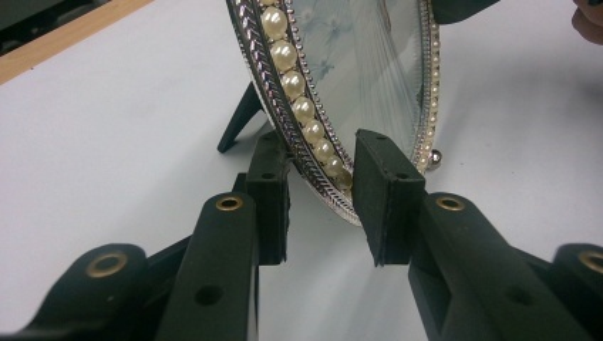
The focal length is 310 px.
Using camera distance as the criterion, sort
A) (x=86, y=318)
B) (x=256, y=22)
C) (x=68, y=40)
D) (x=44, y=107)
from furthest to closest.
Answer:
(x=68, y=40) → (x=44, y=107) → (x=256, y=22) → (x=86, y=318)

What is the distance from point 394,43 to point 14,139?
0.261m

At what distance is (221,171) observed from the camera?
19.3 centimetres

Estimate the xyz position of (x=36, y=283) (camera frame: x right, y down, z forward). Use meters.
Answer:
(-0.132, 0.056, 0.153)

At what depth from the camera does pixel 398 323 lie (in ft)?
0.442

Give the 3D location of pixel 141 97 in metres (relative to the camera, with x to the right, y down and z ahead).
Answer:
(-0.126, -0.058, 0.243)

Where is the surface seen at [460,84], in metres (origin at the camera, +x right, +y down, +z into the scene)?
(0.121, -0.066, 0.235)

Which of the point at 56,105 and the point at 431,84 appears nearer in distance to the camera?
the point at 431,84

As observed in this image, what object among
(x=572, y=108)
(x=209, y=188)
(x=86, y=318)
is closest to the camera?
(x=86, y=318)

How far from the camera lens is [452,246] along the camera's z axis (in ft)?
0.202

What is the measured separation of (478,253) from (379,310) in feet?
0.299

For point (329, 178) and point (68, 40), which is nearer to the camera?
point (329, 178)

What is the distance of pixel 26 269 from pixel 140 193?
64 millimetres

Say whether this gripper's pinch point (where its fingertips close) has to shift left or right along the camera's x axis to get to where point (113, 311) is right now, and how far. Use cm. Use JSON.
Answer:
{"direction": "left", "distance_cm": 3.4}

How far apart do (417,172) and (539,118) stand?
0.185m

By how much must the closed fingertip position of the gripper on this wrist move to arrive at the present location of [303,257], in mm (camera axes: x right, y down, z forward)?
(-4, 49, 48)

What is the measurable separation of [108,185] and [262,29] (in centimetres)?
15.9

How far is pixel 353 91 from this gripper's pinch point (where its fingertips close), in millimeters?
33

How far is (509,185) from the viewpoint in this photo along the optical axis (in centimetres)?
17.6

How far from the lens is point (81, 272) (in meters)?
0.055

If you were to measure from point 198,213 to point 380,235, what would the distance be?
0.121 m

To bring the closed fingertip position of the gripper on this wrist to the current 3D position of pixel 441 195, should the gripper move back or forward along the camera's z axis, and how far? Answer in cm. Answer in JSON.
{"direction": "back", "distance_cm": 2.8}

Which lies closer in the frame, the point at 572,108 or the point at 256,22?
the point at 256,22

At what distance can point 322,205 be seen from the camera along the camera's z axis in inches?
6.87

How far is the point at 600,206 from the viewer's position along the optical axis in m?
0.165

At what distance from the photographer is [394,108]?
0.145 m

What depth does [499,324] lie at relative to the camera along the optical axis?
0.047m
